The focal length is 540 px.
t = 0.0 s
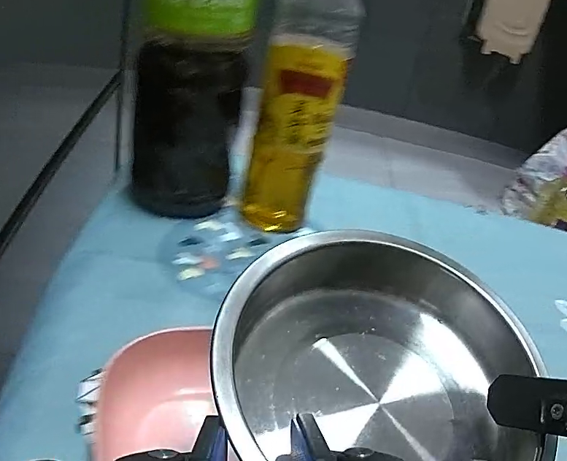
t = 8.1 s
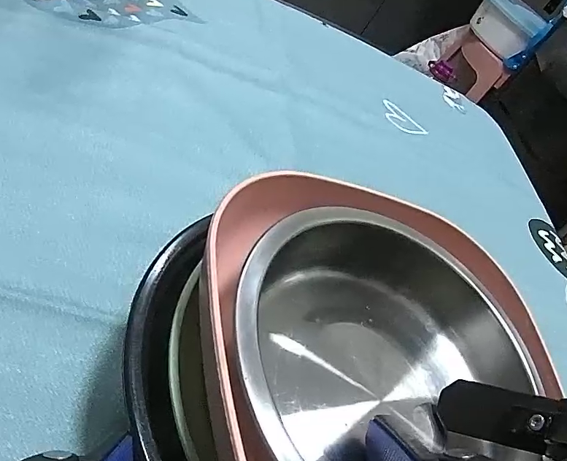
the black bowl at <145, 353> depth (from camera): 14 cm
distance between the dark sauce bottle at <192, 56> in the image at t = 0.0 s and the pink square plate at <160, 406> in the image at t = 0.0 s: 22 cm
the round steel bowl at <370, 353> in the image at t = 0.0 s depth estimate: 20 cm
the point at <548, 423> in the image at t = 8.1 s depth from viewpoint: 15 cm
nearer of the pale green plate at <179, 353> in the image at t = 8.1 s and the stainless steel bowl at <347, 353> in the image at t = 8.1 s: the pale green plate
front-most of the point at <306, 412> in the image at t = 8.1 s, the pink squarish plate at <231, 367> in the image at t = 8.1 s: the pink squarish plate at <231, 367> in the image at t = 8.1 s
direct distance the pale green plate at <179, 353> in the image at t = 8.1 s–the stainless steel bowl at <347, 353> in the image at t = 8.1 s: 7 cm
